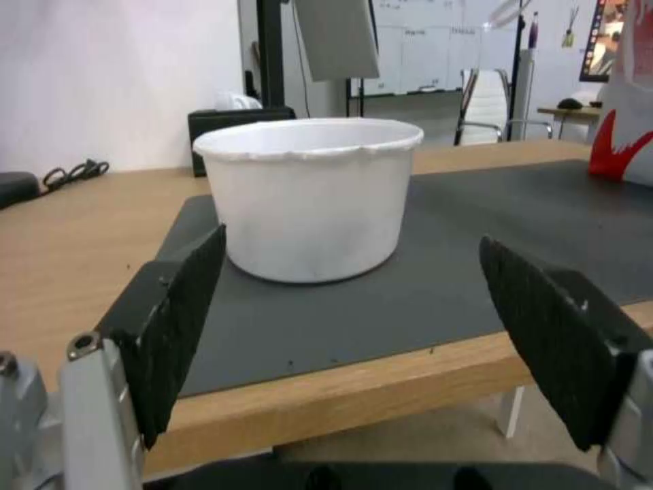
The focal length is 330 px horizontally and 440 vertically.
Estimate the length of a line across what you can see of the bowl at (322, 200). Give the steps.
Actual size ≈ 17.8 cm
Edges: (214, 204), (406, 198)
Size in the image = √((406 - 214)² + (204 - 198)²) = 192 px
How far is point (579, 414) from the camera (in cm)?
8.0
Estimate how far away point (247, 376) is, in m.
0.207
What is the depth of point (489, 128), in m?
2.309
